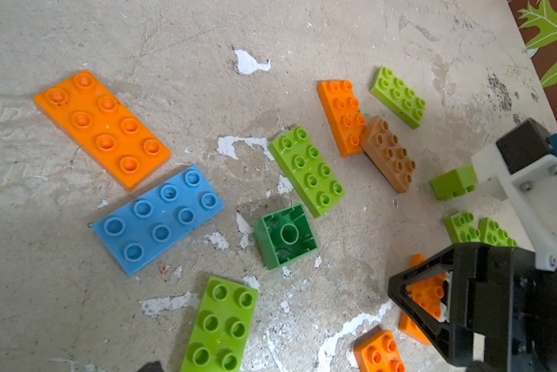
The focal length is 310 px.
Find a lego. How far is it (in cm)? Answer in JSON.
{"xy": [80, 105], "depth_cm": 17.4}
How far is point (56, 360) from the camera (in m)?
0.15
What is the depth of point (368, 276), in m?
0.25
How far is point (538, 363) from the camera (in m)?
0.17
